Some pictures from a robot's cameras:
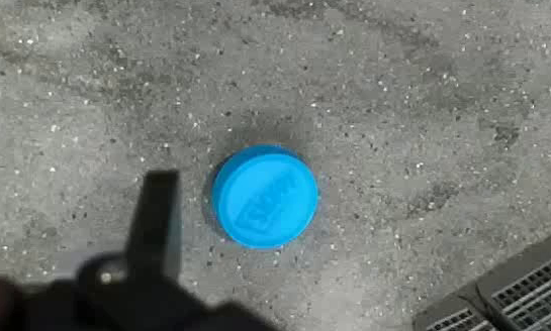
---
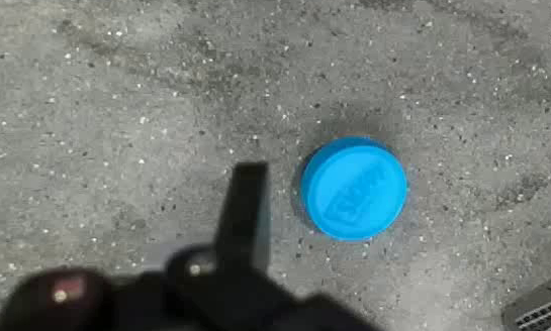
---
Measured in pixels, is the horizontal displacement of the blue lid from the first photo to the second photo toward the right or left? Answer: right
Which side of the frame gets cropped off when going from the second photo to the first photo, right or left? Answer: left
